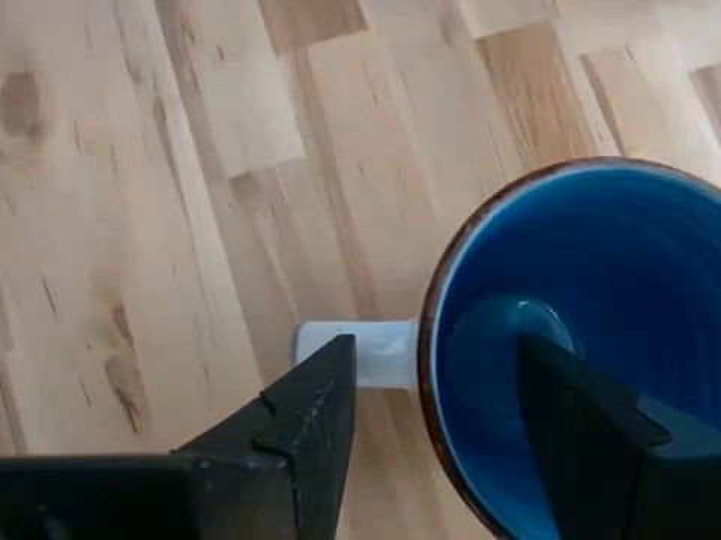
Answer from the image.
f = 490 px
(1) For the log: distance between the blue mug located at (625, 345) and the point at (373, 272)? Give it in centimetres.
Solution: 9.7cm.
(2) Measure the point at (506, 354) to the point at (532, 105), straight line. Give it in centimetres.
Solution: 11.2cm.
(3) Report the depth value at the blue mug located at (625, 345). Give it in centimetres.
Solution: 15.3cm.
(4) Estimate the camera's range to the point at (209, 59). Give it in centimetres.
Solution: 21.9cm.
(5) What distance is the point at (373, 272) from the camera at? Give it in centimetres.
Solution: 20.1cm.
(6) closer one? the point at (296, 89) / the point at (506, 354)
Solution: The point at (506, 354).
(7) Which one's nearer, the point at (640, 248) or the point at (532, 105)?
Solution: The point at (640, 248).
